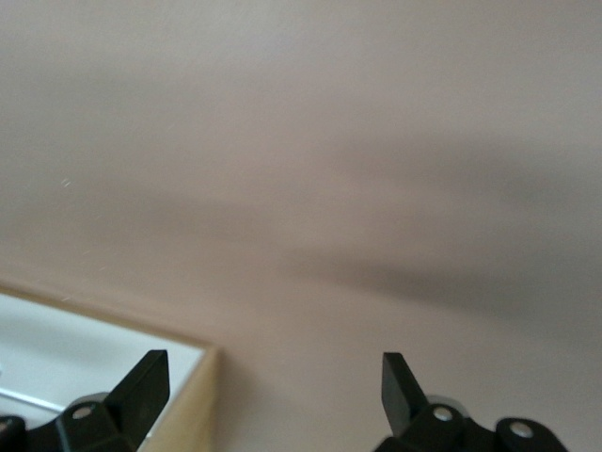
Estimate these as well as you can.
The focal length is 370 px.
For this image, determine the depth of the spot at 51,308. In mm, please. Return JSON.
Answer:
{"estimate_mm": 396}
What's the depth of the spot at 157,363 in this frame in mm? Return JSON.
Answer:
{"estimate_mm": 139}
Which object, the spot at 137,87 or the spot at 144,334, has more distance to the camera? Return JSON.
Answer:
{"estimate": "spot at 144,334"}
